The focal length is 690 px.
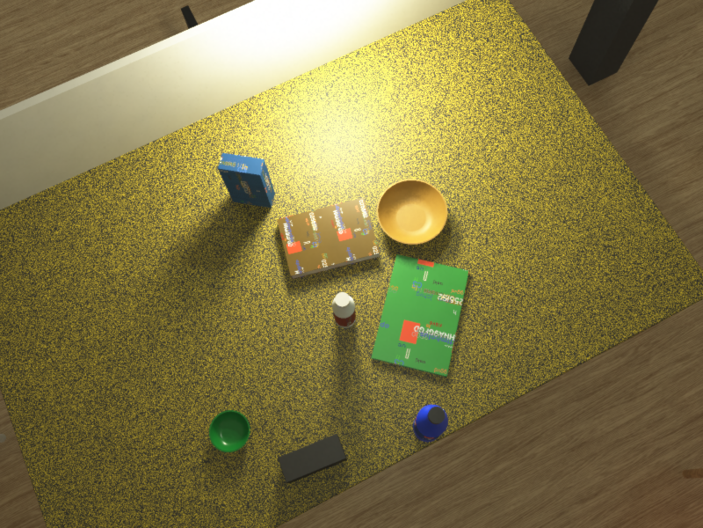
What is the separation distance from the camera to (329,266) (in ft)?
5.06

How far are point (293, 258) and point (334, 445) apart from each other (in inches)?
16.70

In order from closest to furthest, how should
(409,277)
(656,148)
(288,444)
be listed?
(288,444) < (409,277) < (656,148)

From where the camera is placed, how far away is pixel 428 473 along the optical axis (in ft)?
7.42

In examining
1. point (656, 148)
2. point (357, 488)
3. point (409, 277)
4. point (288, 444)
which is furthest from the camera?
point (656, 148)

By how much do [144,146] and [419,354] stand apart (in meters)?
0.83

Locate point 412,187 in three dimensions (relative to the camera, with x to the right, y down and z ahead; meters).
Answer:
(0.142, -0.179, 1.594)

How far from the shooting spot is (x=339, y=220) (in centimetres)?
157.0

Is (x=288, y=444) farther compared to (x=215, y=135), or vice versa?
(x=215, y=135)

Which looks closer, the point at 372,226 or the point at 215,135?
the point at 372,226

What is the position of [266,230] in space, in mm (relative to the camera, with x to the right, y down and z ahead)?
(-198, -79, 1598)

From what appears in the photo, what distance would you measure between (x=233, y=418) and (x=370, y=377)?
11.97 inches

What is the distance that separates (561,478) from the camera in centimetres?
224.4

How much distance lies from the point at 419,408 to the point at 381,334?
0.18 m

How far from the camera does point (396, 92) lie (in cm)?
170.6

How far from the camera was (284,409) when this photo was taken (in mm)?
1464

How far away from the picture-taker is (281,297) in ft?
5.07

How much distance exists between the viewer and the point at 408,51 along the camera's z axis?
174.3 cm

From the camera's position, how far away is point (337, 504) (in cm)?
223.8

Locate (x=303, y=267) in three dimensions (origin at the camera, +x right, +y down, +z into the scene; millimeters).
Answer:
(-107, 7, 1536)

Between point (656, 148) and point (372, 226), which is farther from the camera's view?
point (656, 148)

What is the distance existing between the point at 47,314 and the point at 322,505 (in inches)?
44.52

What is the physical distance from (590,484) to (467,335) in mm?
1061
